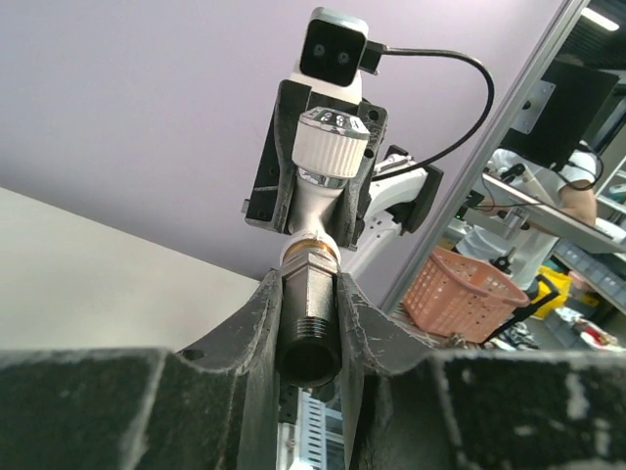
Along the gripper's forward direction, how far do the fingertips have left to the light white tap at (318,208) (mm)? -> about 53 mm
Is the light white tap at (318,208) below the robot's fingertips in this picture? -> no
